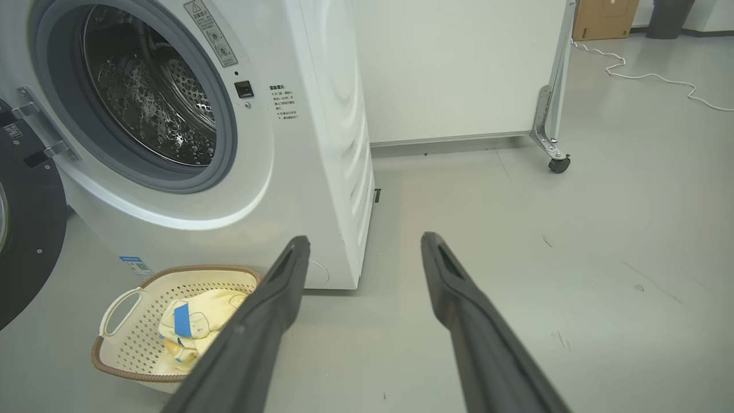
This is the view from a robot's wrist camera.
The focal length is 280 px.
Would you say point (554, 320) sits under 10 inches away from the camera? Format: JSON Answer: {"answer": false}
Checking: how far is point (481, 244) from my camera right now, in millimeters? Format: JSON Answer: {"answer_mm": 727}
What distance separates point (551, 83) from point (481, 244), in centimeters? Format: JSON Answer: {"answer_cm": 62.2}
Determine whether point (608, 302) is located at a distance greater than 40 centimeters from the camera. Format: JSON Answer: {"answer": true}
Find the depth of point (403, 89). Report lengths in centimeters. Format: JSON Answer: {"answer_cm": 96.3}
